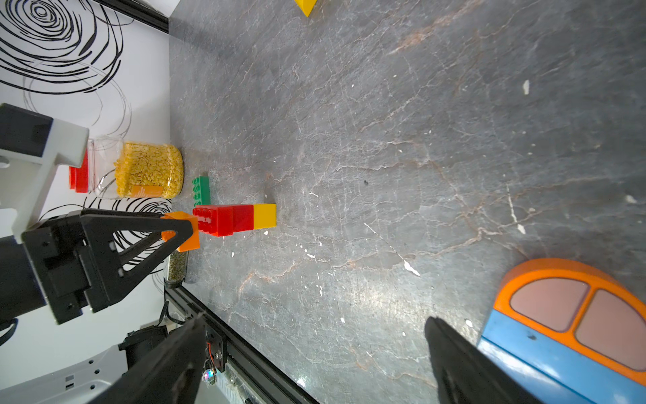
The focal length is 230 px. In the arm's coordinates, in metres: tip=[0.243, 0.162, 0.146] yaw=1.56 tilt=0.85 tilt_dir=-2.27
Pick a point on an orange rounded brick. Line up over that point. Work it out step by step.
Orange rounded brick: pixel (573, 300)
Where the gripper would land: (422, 267)
Gap right in the picture: about 0.085 m
Gap up in the picture: about 0.003 m
Picture right, in the arm's axes = (cos(yaw), sin(yaw)) = (cos(1.56), sin(1.56)) = (0.011, 1.000)
Picture up, in the arm's axes = (-sin(yaw), cos(yaw)) = (-1.000, 0.011)
Move = gap right * picture right + gap up * picture up = 0.085 * (0.011, 1.000) + 0.003 * (-1.000, 0.011) = (-0.002, 0.085) m
Target = tip + move = (0.243, 0.162) + (-0.002, 0.085) = (0.241, 0.247) m
Length of the move = sqrt((-0.002)^2 + 0.085^2) = 0.085 m
Already lined up (within 0.02 m)? 0.085 >= 0.02, so no
